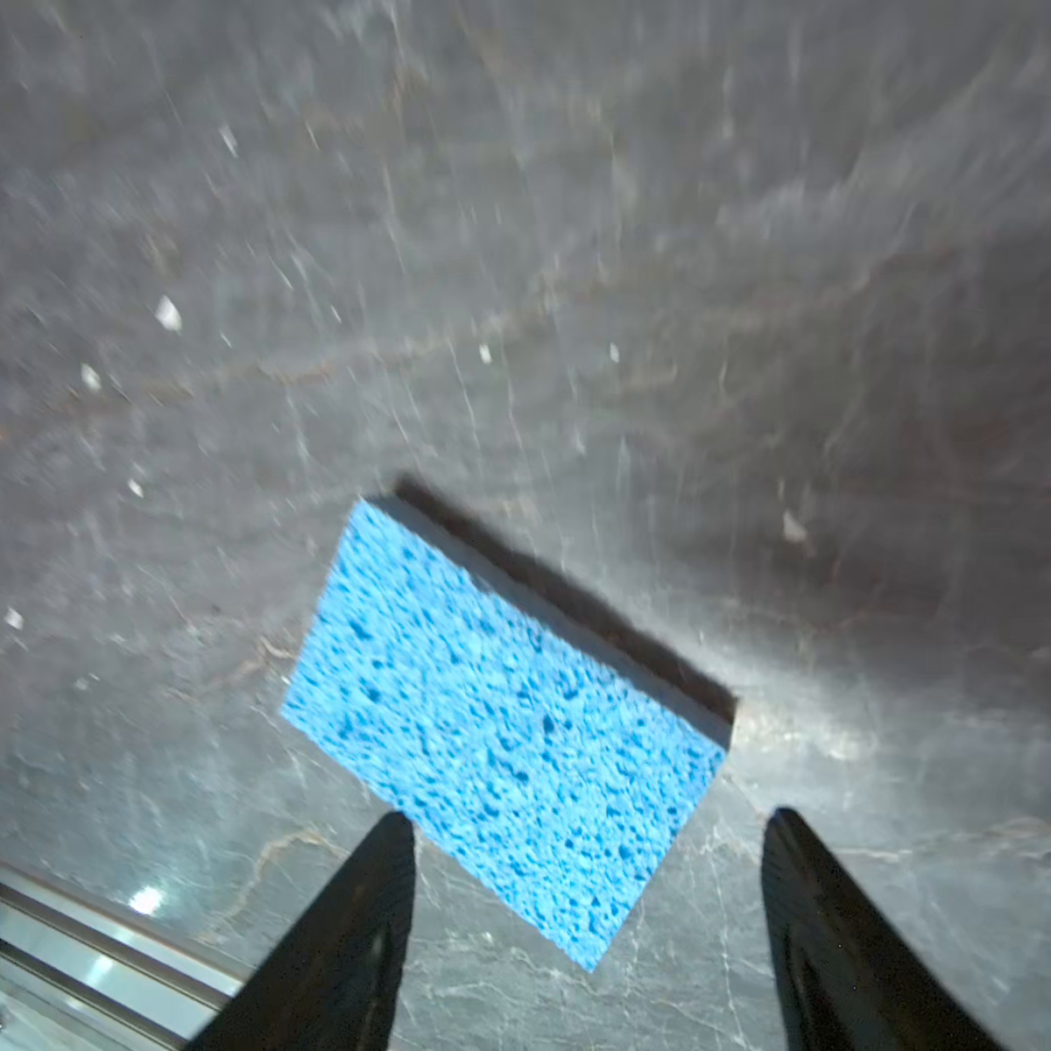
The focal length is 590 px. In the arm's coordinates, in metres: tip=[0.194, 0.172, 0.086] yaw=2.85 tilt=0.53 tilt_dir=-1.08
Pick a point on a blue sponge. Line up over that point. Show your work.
Blue sponge: at (522, 742)
Spot straight below the gripper: (659, 702)
Error right in the image: about -0.038 m
Error up in the image: about -0.017 m
Image right, in the arm's axes = (cos(yaw), sin(yaw)) = (cos(2.85), sin(2.85)) = (-0.958, 0.287)
Image up, in the arm's axes = (-sin(yaw), cos(yaw)) = (-0.287, -0.958)
Move = error right * image right + error up * image up = -0.038 * (-0.958, 0.287) + (-0.017) * (-0.287, -0.958) = (0.041, 0.005) m
New position = tip + move = (0.194, 0.172) + (0.041, 0.005) = (0.235, 0.177) m
Length of the move = sqrt(0.041^2 + 0.005^2) = 0.041 m
Already lined up (within 0.02 m)? 0.041 >= 0.02, so no
